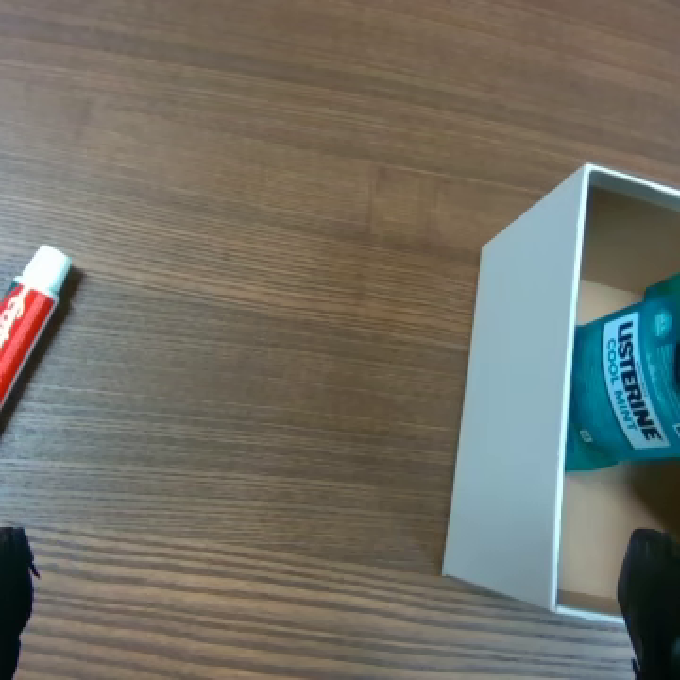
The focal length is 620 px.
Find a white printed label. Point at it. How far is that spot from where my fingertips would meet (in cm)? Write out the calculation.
Where the fingertips would meet: pixel (323, 558), depth ≈ 9.5 cm
White printed label: pixel (620, 333), depth ≈ 25.8 cm
Forward = object depth - fingertip depth = 25.8 - 9.5 = 16.3 cm
Right of the fingertips ≈ 12.4 cm
Down from the fingertips ≈ -3.7 cm
Straight-line distance = sqrt(forward^2 + right^2 + down^2) = sqrt(16.3^2 + 12.4^2 + (-3.7)^2) = 20.8 cm
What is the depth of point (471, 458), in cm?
31.0
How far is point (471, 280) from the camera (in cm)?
35.6
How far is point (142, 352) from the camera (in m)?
0.309
